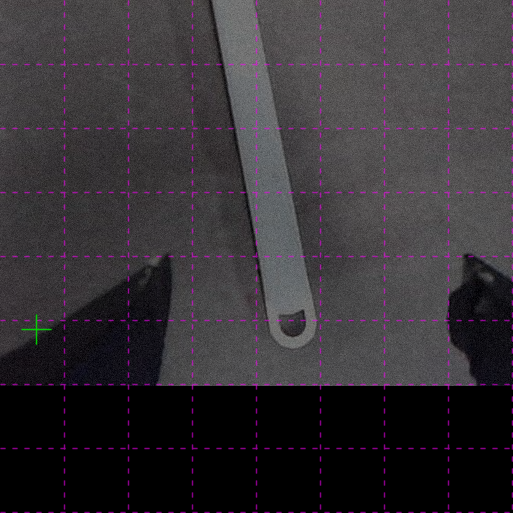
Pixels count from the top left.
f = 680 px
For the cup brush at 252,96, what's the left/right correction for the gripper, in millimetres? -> 28 mm left to line up with the cup brush at 252,96.
